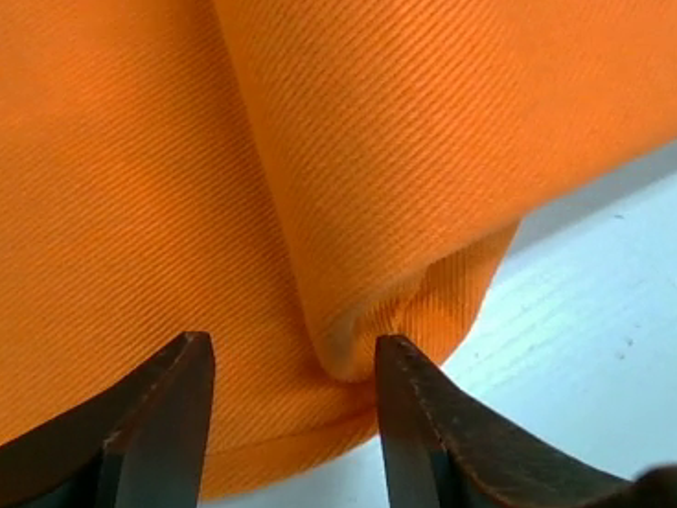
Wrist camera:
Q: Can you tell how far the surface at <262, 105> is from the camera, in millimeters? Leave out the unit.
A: 128
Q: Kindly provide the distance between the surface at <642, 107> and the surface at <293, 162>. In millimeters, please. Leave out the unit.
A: 68
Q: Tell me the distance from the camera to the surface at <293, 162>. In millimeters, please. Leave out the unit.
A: 127
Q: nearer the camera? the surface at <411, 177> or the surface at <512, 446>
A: surface at <512, 446>
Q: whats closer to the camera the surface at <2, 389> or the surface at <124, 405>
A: surface at <124, 405>
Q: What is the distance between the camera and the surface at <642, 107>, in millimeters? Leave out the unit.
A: 139
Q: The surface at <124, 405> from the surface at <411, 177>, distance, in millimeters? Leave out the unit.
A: 57
